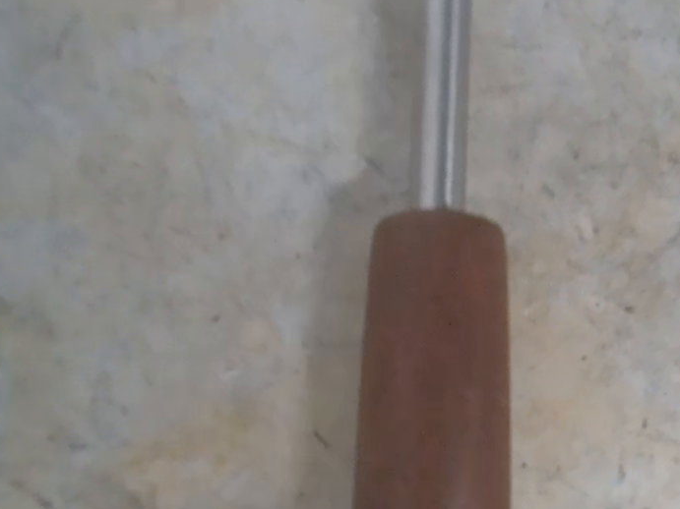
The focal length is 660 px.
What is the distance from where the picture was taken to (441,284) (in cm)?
8.4

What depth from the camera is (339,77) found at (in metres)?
0.11

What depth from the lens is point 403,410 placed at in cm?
8.0

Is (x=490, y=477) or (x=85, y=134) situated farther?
(x=85, y=134)

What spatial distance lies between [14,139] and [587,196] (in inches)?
3.30

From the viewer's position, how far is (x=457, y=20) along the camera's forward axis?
0.361 ft

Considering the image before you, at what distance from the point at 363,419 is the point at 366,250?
27mm

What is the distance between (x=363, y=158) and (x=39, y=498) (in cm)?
6.4

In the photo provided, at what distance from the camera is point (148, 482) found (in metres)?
0.09

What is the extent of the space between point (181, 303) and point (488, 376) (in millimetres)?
44

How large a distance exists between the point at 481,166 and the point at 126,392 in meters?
0.06

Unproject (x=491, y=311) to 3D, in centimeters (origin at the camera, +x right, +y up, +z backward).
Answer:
(2.0, -0.7, -8.5)

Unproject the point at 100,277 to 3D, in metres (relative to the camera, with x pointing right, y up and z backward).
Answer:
(-0.032, -0.004, -0.097)

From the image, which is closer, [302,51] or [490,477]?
[490,477]

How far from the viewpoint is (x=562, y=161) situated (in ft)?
0.36

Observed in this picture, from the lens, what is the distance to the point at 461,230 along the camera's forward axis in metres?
0.09

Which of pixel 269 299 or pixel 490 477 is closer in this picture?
pixel 490 477

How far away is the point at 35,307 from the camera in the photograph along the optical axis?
0.10 meters

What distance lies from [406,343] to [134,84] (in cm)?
5.2

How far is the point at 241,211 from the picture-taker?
10.1 centimetres

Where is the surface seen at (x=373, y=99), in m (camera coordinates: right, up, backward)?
(0.006, 0.020, -0.106)
